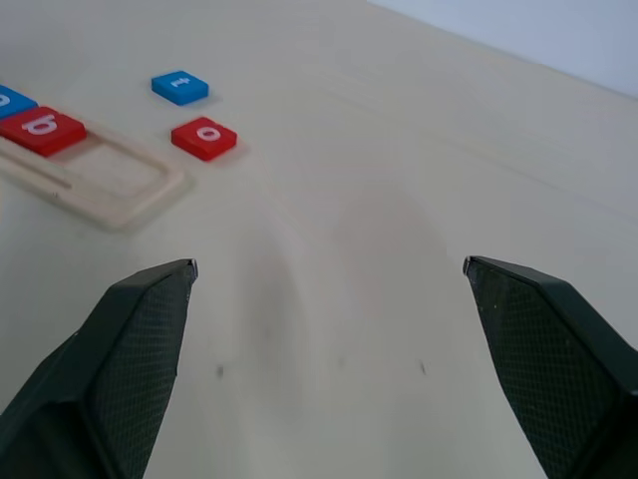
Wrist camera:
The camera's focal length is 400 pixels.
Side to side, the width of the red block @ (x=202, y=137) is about 37mm.
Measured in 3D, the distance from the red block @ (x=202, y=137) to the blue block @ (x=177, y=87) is 77mm.
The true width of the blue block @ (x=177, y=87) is 39mm.
